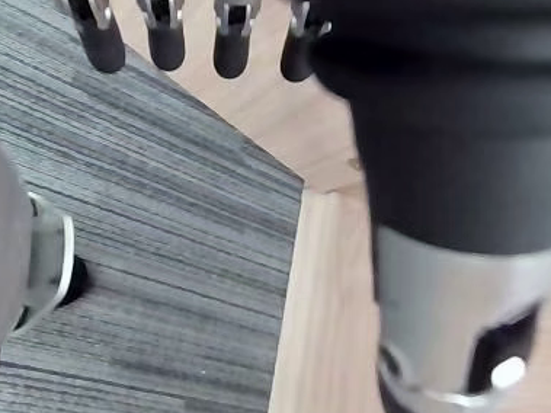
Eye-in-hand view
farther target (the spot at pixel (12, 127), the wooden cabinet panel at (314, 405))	wooden cabinet panel at (314, 405)
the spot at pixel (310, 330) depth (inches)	21.9
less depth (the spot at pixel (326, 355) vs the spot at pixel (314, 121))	spot at pixel (314, 121)
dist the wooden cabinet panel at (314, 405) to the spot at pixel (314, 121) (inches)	12.7
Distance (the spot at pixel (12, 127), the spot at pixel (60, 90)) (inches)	2.7
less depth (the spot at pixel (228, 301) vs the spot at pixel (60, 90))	spot at pixel (60, 90)
